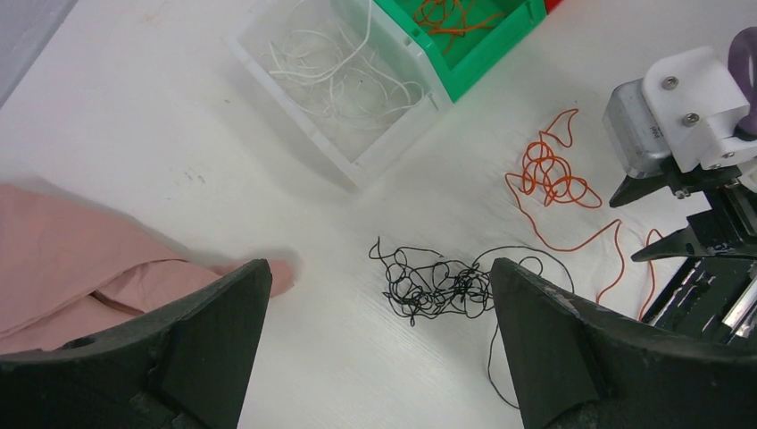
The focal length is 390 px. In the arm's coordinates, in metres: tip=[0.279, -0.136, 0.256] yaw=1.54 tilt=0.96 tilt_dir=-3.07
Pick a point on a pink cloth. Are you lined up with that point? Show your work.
Pink cloth: pixel (90, 273)
Where the gripper would land if lowered straight down: (417, 250)
Error right in the picture ≈ -0.320 m
Error up in the picture ≈ -0.019 m
Picture right, in the arm's axes = (cos(yaw), sin(yaw)) = (cos(1.54), sin(1.54)) = (0.031, 1.000)
Picture up, in the arm's axes = (-sin(yaw), cos(yaw)) = (-1.000, 0.031)
Move = error right · picture right + error up · picture up = -0.320 · (0.031, 1.000) + (-0.019) · (-1.000, 0.031) = (0.009, -0.321) m
Goal = tip + move = (0.279, -0.136) + (0.009, -0.321) = (0.288, -0.457) m
Distance to move = √(0.009² + (-0.321)²) = 0.321 m
Lined up (within 0.02 m)? 0.321 ≥ 0.02, so no
